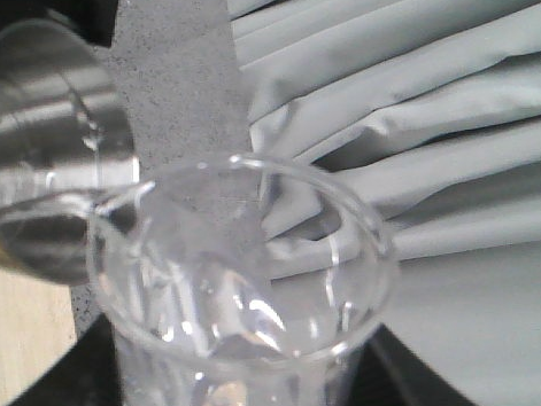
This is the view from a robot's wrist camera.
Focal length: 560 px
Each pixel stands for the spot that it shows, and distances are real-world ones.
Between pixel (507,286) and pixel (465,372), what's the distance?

approx 3.4 inches

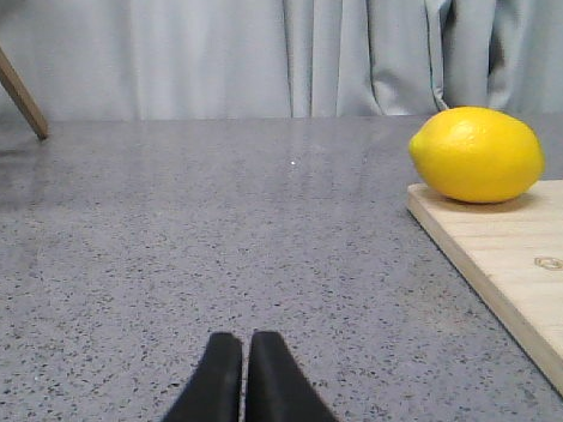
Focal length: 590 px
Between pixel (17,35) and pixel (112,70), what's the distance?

approx 4.5 inches

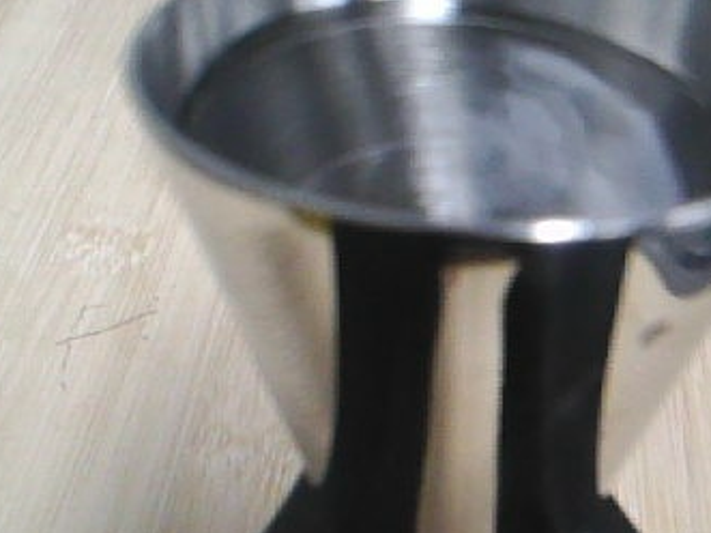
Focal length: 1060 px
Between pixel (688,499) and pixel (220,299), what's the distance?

approx 4.2 inches

